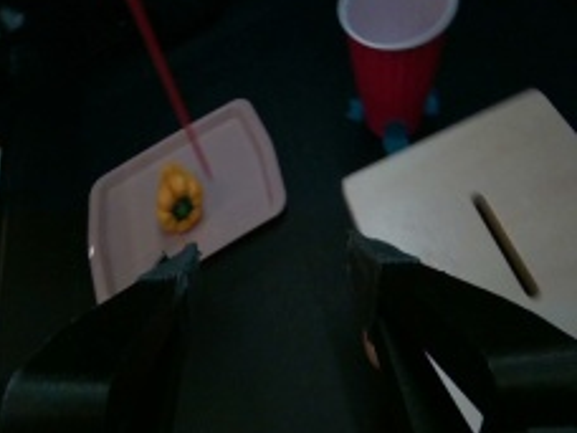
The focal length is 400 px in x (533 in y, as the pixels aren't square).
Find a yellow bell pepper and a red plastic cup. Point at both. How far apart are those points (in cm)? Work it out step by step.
Yellow bell pepper: pixel (180, 198), depth ≈ 41.6 cm
Red plastic cup: pixel (396, 13), depth ≈ 41.3 cm
Offset in the image plane ≈ 26.7 cm
Depth offset = 41.6 - 41.3 = 0.3 cm
Distance = √(offset in the image plane² + depth offset²) = √(26.7² + 0.3²) = 26.7 cm
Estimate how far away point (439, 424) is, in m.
0.104
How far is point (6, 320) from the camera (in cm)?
45.2
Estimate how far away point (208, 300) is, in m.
0.398
